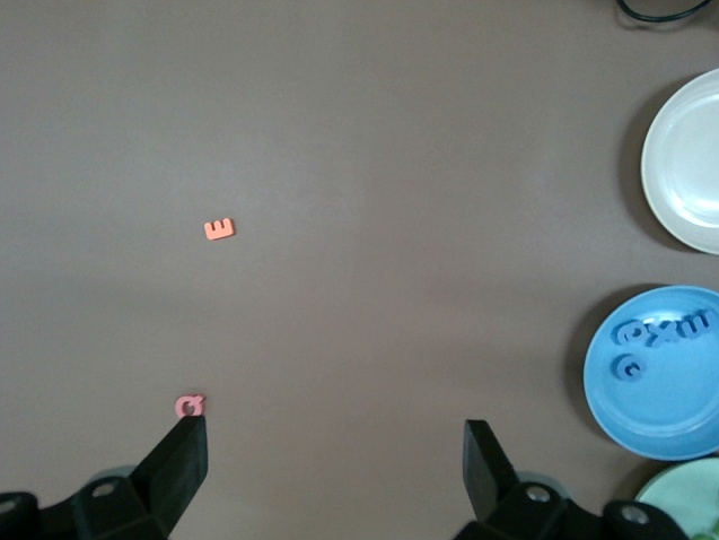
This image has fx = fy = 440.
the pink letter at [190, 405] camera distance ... 0.539 m
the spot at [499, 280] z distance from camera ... 0.508 m
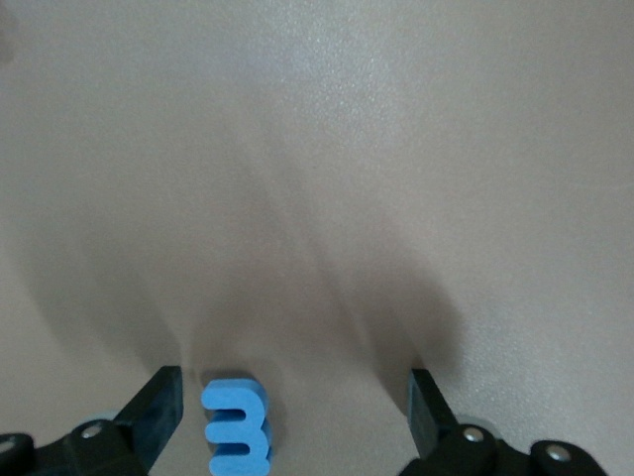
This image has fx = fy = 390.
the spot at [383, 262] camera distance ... 0.141 m
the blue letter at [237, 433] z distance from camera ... 0.146 m
